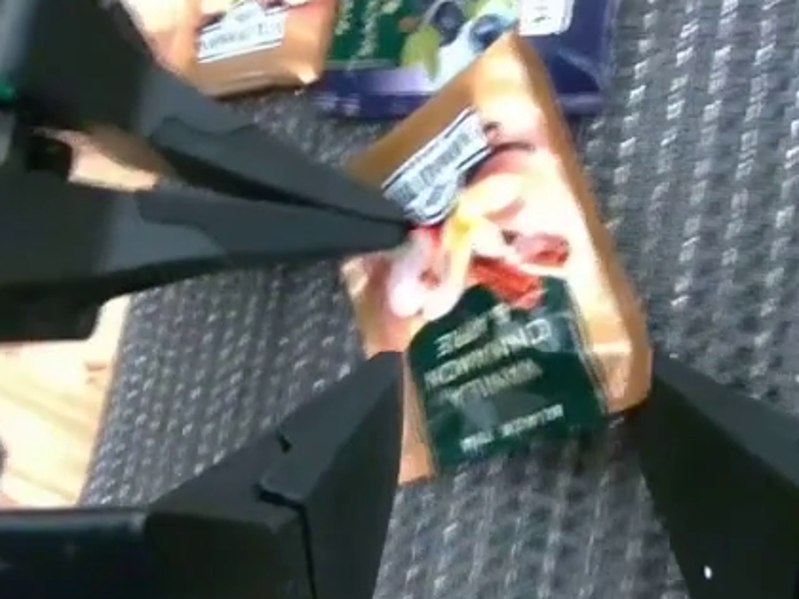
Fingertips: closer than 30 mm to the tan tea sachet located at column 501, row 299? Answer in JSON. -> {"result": true}
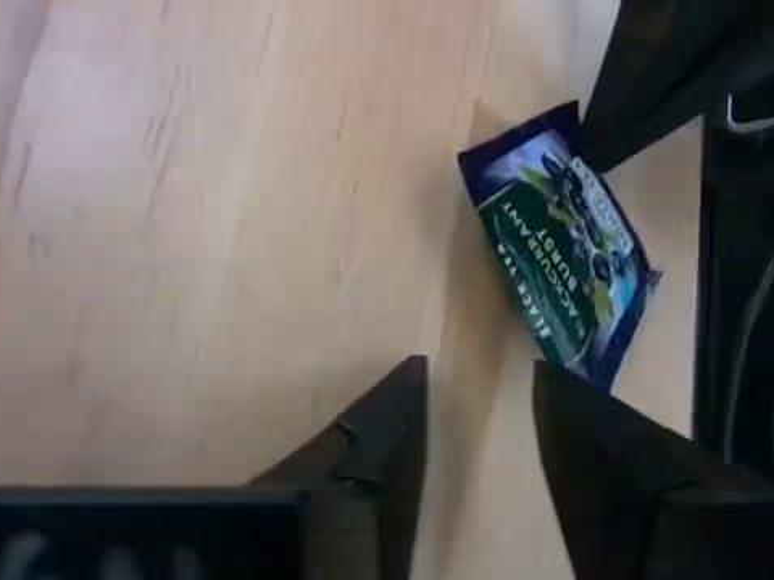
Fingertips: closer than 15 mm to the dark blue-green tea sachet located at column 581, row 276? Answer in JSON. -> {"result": false}
